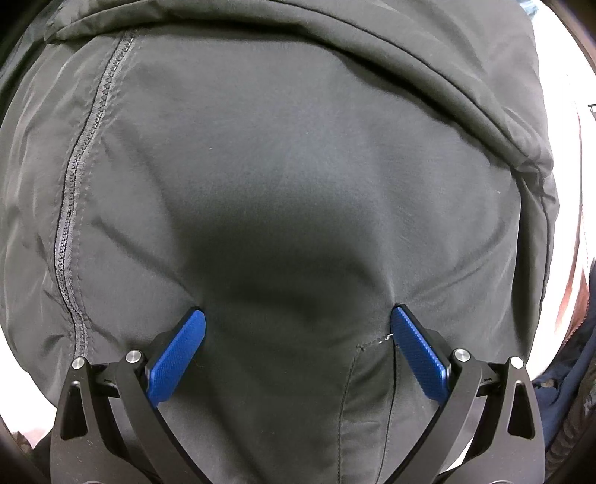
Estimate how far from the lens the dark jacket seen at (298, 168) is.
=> 10.5 centimetres
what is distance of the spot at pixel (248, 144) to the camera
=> 10.2 centimetres
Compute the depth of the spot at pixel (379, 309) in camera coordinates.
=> 11.5 centimetres
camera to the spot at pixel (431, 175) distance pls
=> 11.2 centimetres
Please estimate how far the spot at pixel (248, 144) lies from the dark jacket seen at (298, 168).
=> 2.7 centimetres
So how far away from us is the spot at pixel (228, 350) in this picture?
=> 11.0 centimetres
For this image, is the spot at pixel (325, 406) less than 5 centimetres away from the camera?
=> no
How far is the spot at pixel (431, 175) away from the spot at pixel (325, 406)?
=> 15.3 centimetres
